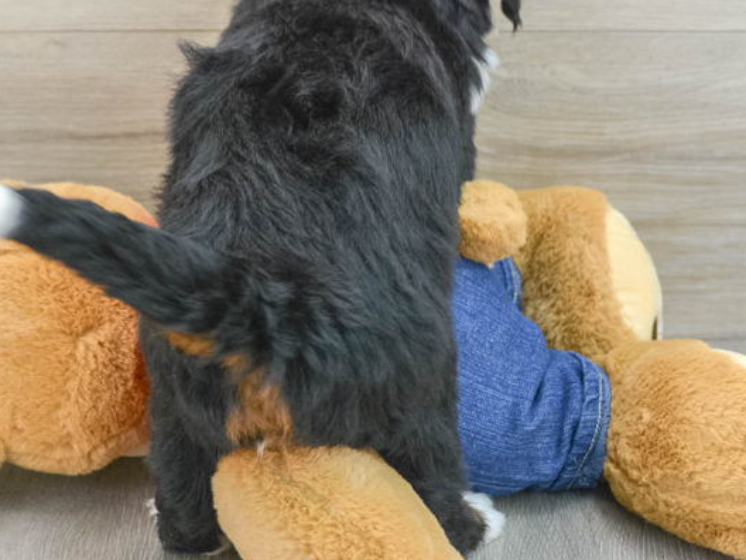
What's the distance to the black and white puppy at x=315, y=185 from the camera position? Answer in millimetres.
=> 516
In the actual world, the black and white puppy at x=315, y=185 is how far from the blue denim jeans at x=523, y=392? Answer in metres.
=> 0.182
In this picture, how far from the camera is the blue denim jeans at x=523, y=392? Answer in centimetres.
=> 62.4
